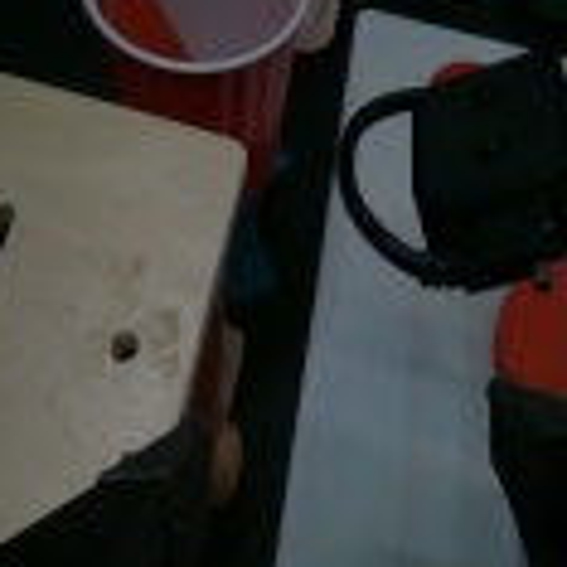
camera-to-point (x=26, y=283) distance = 24.8 cm
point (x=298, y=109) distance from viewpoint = 43.5 cm
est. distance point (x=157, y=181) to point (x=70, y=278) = 4.1 cm
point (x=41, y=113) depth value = 27.9 cm
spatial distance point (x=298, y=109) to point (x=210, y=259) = 19.4 cm
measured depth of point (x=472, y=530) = 33.4 cm
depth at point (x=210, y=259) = 25.6 cm
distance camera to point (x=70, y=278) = 24.9 cm
